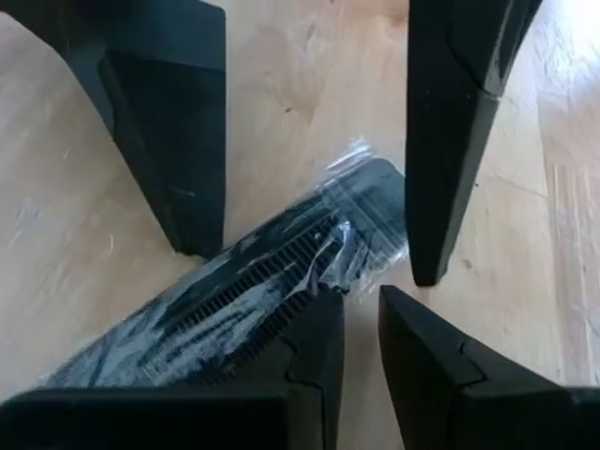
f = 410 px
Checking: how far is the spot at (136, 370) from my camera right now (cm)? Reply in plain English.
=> The spot at (136, 370) has a depth from the camera of 9.1 centimeters.
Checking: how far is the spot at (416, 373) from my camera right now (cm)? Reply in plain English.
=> The spot at (416, 373) has a depth from the camera of 7.4 centimeters.
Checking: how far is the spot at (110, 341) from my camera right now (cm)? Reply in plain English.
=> The spot at (110, 341) has a depth from the camera of 9.4 centimeters.
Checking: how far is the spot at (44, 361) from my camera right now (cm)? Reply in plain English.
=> The spot at (44, 361) has a depth from the camera of 9.3 centimeters.
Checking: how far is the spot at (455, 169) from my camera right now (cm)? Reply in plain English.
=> The spot at (455, 169) has a depth from the camera of 7.6 centimeters.
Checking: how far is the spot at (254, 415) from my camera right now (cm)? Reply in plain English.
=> The spot at (254, 415) has a depth from the camera of 3.6 centimeters.
